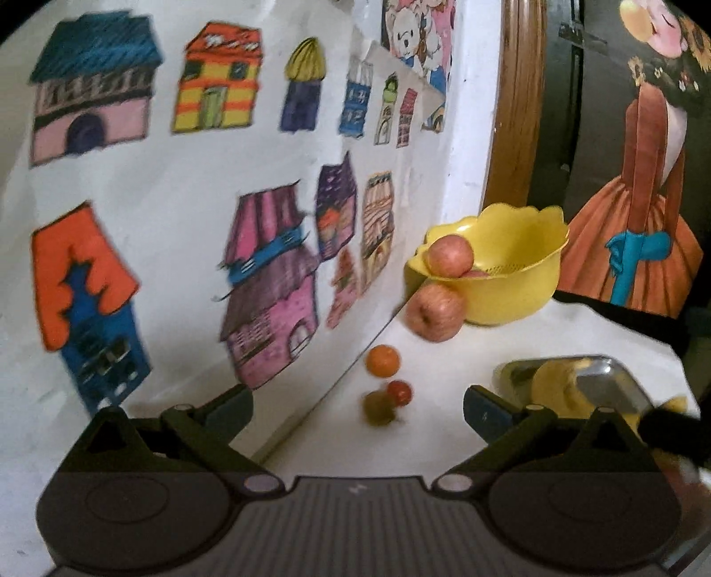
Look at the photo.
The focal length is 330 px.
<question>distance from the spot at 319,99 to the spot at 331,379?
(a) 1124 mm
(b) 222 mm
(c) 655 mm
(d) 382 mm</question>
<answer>(b) 222 mm</answer>
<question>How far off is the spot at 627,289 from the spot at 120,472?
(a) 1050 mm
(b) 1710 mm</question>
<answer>(a) 1050 mm</answer>
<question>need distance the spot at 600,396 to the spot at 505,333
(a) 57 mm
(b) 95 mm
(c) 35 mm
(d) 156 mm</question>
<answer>(d) 156 mm</answer>
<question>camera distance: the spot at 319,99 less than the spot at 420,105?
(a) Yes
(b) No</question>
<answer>(a) Yes</answer>
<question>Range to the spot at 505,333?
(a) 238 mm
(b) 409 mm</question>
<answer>(b) 409 mm</answer>
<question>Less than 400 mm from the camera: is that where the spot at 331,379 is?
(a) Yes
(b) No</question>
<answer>(a) Yes</answer>
